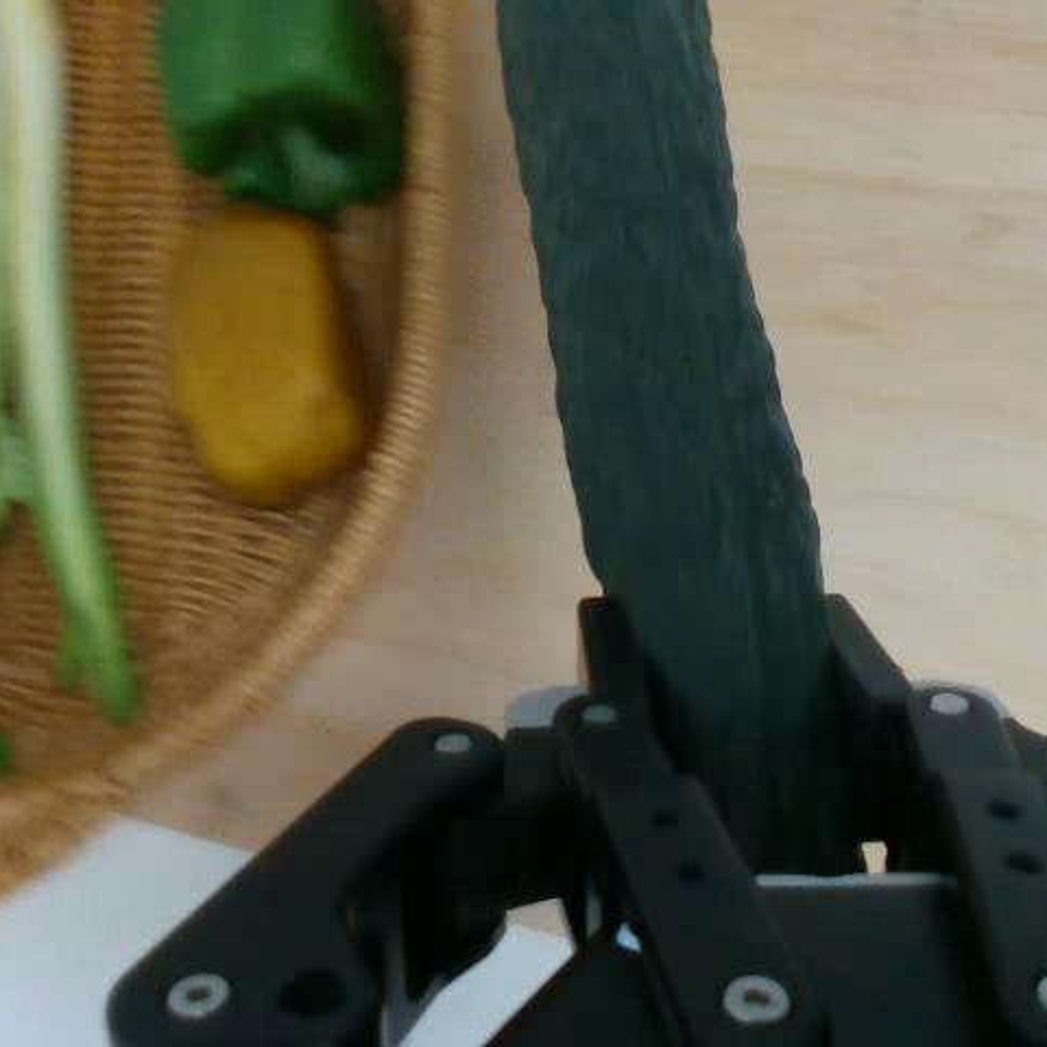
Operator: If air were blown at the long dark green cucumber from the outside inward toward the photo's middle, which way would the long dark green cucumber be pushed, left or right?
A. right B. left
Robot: B
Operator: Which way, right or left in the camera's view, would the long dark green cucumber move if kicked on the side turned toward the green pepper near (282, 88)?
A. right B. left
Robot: A
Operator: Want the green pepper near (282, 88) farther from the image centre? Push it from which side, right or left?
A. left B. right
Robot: B
